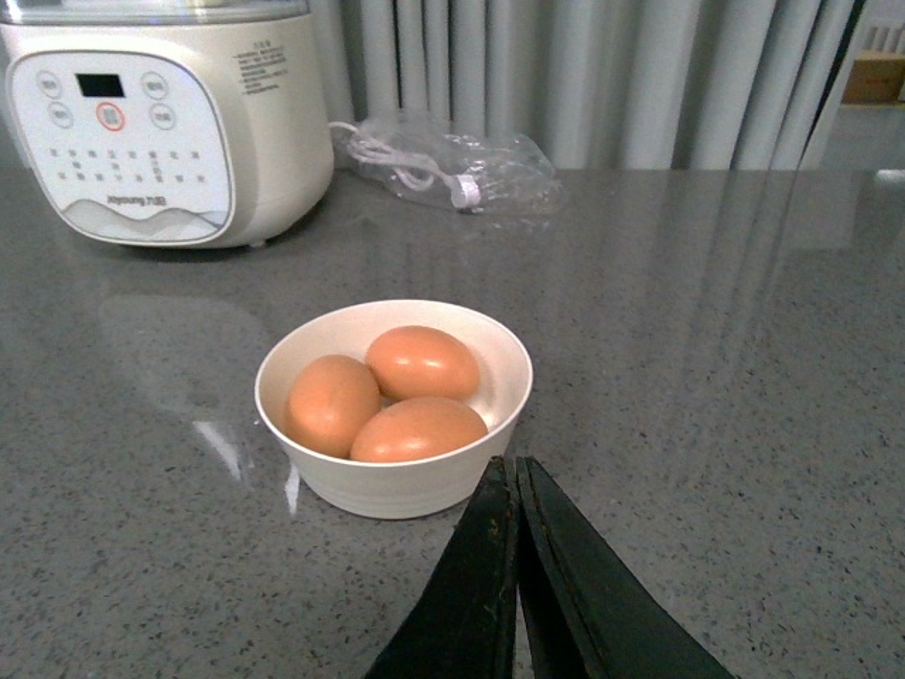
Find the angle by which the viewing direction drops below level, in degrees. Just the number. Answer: 33
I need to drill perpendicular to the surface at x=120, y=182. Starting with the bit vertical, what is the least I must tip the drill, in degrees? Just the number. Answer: 89
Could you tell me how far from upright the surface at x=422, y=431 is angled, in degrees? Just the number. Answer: 79
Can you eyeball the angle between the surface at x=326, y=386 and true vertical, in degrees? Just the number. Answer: 78
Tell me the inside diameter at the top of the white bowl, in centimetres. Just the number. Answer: 11.1
